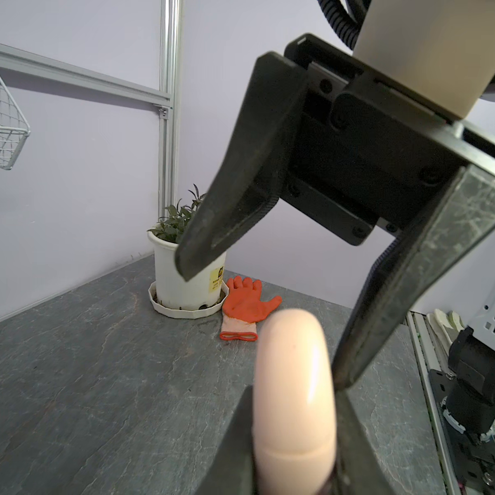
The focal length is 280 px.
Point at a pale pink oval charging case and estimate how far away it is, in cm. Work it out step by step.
Location: (292, 385)
Edge pixels: (253, 401), (334, 401)
Size in the image = 334 - 253 = 81 px
Real size: about 2.0 cm
Distance from the camera = focal length * real size / size in the image = 280 * 2.0 / 81 = 6.9 cm
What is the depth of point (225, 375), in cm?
44.0
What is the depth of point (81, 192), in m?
0.58
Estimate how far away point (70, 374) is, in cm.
39.5
